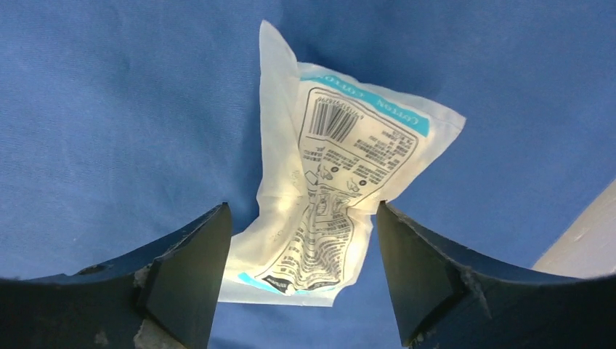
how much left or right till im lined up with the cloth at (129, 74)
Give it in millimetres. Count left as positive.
77
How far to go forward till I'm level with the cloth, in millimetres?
41
